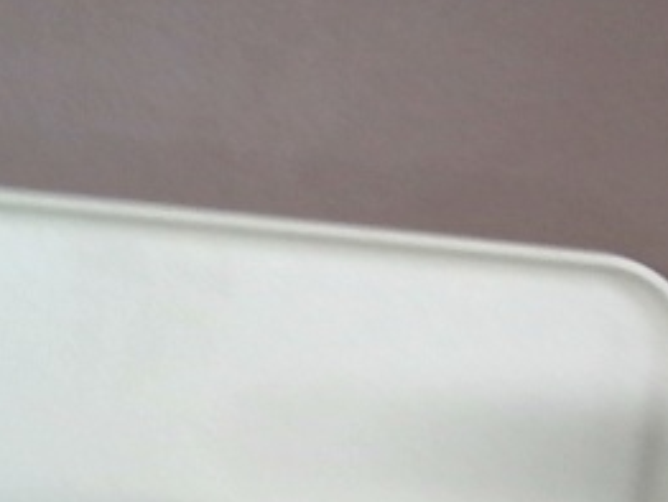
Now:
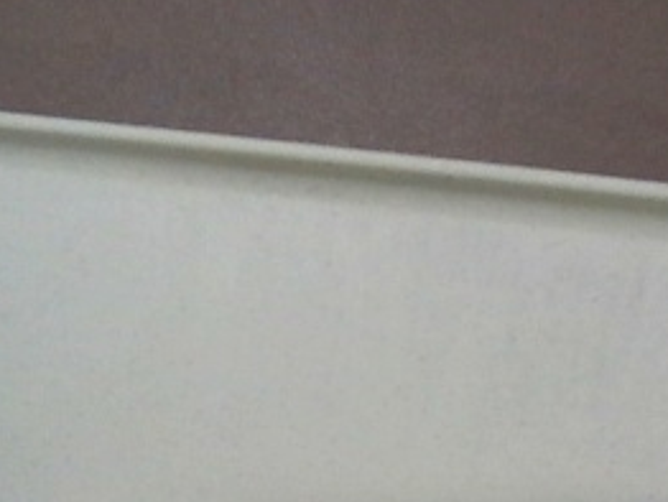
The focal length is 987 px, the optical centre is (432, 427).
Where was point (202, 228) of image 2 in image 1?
out of view
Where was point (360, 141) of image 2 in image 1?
[33, 180]
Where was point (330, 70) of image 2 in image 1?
[8, 128]
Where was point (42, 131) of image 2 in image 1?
out of view
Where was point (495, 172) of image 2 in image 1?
[122, 203]
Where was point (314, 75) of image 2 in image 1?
out of view
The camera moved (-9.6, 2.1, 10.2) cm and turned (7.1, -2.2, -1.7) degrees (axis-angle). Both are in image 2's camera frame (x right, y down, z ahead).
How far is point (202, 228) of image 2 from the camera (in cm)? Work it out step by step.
Same point in image 1: out of view, so can't triangulate
Depth by eye ≈ 22.3 cm
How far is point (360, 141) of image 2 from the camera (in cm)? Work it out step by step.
Same point in image 1: (33, 180)
Lens distortion: small
Without the rotation = (33, 180) rotated by (-7.1, 2.2, 1.7) degrees = (91, 299)
Parallax in x = 91 - 360 = -269 px
Pixels from centre = 91 - 432 = -341 px
Depth = (focal length × move right - pixels from centre × move ahead) / parallax = (987 × (-9.6) - (-341) × 10.2) / (-269) = (-9475.2 - (-3478.2)) / (-269) = -5997 / (-269) = 22.3 cm
